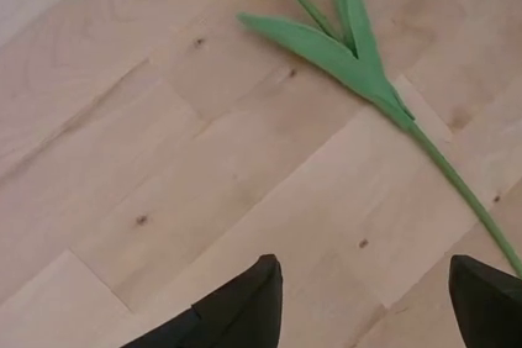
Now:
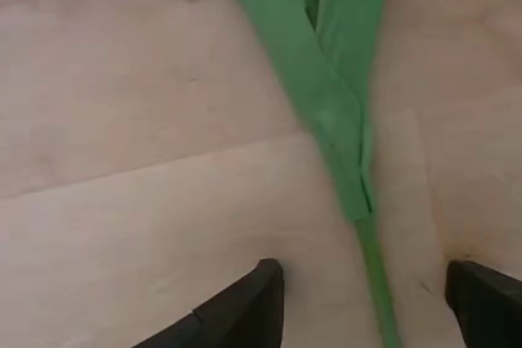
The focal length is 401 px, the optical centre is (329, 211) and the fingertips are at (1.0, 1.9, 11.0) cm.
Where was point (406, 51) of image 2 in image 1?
[387, 54]
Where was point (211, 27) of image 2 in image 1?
[307, 84]
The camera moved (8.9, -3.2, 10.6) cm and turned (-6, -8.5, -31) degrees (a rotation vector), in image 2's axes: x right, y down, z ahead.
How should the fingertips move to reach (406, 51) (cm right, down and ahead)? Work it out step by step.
In image 1: (387, 54)
Lens distortion: small
With the camera's turn undone = (387, 54) rotated by (6, 8.5, 31) degrees = (543, 71)
Parallax in x = 543 - 406 = 137 px
Pixels from centre = 543 - 329 = 214 px
Depth = (focal length × move right - pixels from centre × move ahead) / parallax = (401 × 8.9 - 214 × 10.6) / 137 = (3568.9 - 2268.4) / 137 = 1300.5 / 137 = 9.5 cm
Right of the camera = (x - centre x) × depth / focal length = (406 - 329) × 9.5 / 401 = 1.8 cm
Down from the camera = (y - centre y) × depth / focal length = (51 - 211) × 9.5 / 401 = -3.8 cm
Offset = (right, down, depth) - fingertips = (1.8, -3.8, 9.5) - (1.0, 1.9, 11.0) = (0.8, -5.7, -1.5) cm
Between the fingers? no
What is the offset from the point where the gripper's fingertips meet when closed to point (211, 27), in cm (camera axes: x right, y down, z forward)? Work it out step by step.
In image 1: (307, 84)
Lens distortion: small
With the camera's turn undone = (307, 84) rotated by (6, 8.5, 31) degrees = (448, 59)
Parallax in x = 448 - 211 = 237 px
Pixels from centre = 448 - 329 = 119 px
Depth = (focal length × move right - pixels from centre × move ahead) / parallax = (401 × 8.9 - 119 × 10.6) / 237 = (3568.9 - 1261.4) / 237 = 2307.5 / 237 = 9.7 cm
Right of the camera = (x - centre x) × depth / focal length = (211 - 329) × 9.7 / 401 = -2.9 cm
Down from the camera = (y - centre y) × depth / focal length = (27 - 211) × 9.7 / 401 = -4.5 cm
Offset = (right, down, depth) - fingertips = (-2.9, -4.5, 9.7) - (1.0, 1.9, 11.0) = (-3.9, -6.4, -1.3) cm
Between the fingers? no
